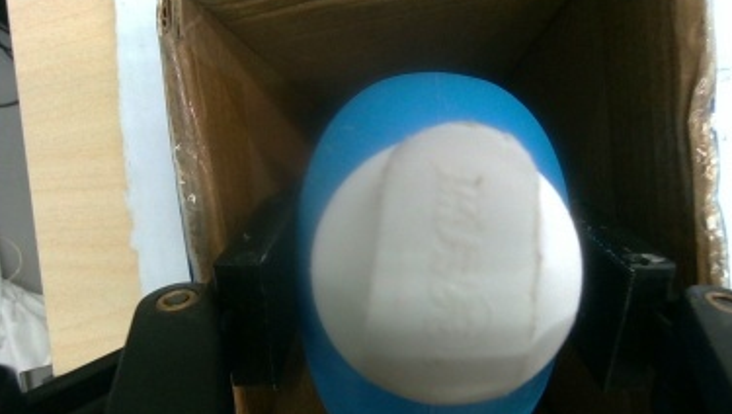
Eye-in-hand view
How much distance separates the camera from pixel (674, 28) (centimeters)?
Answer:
8.2
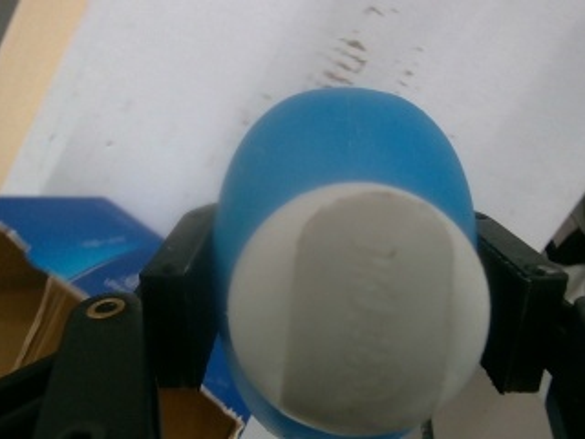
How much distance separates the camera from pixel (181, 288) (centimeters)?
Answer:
7.4
